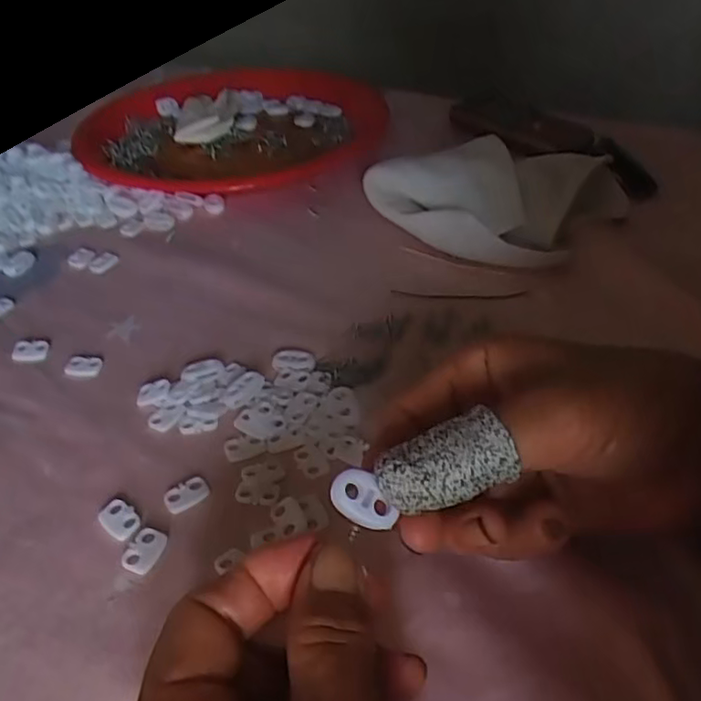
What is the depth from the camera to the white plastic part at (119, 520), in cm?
26.5
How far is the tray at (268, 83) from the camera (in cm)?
54.1
